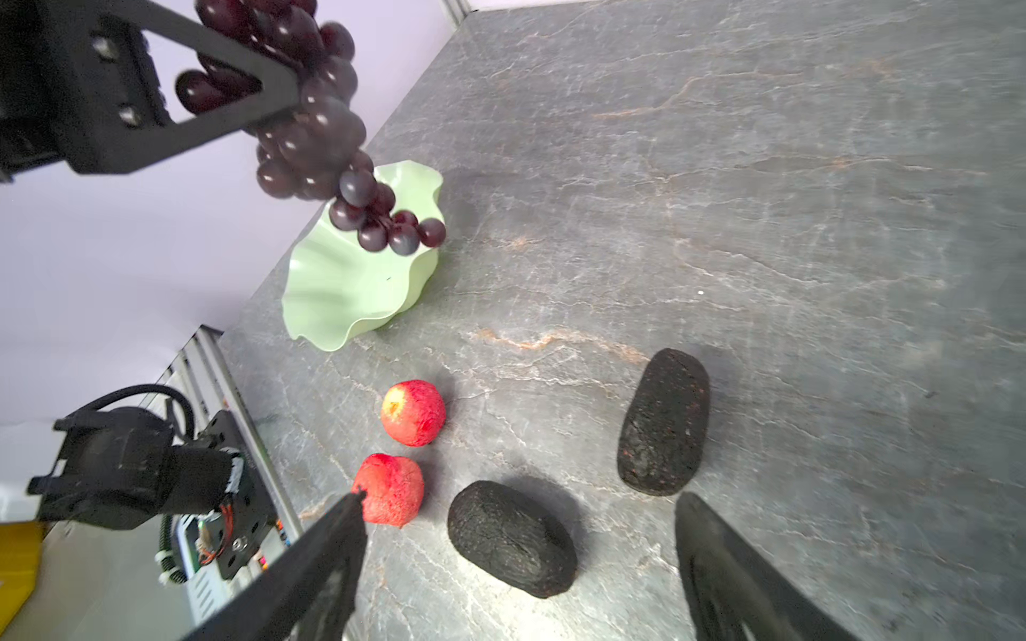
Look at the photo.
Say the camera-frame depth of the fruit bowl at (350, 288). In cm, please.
45.9
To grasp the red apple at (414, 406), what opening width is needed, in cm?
5.3
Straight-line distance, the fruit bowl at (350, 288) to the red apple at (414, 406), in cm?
22.6
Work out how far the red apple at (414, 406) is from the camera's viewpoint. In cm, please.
30.1
